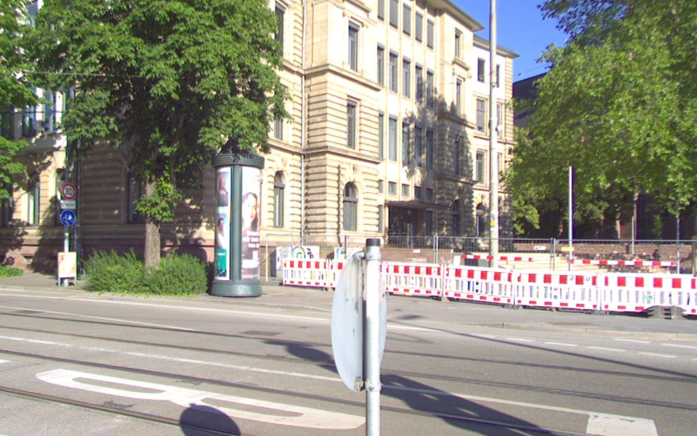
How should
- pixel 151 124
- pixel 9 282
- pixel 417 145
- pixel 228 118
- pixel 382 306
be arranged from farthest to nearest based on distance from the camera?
pixel 417 145 > pixel 9 282 > pixel 228 118 > pixel 151 124 > pixel 382 306

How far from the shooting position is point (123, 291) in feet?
60.8

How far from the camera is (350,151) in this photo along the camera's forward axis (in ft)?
116

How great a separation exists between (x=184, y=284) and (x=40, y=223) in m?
16.2

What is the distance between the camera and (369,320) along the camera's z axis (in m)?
13.7

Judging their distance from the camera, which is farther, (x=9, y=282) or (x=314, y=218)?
(x=314, y=218)

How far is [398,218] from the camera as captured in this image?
46569 millimetres

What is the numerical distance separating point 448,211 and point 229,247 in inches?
1189

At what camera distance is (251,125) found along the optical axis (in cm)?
1807

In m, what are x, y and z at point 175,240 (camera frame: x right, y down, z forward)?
(-7.68, 0.95, 25.29)

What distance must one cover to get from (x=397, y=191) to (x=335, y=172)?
26.9 ft

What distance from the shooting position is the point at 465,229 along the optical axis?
1895 inches

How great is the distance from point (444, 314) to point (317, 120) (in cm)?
2028

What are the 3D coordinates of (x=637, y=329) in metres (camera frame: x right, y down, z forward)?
(5.60, 2.13, 12.35)

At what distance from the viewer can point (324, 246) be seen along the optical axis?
32.3 m

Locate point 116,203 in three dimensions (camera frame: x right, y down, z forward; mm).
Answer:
(-11020, -683, 26873)

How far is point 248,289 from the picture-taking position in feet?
58.4

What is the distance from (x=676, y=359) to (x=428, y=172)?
35.8 meters

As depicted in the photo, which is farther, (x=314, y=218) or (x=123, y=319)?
(x=314, y=218)

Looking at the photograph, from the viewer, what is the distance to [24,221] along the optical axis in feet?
99.3

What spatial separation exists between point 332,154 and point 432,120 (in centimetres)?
1452

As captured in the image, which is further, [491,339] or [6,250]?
[6,250]

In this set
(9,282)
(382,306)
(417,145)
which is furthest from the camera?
(417,145)
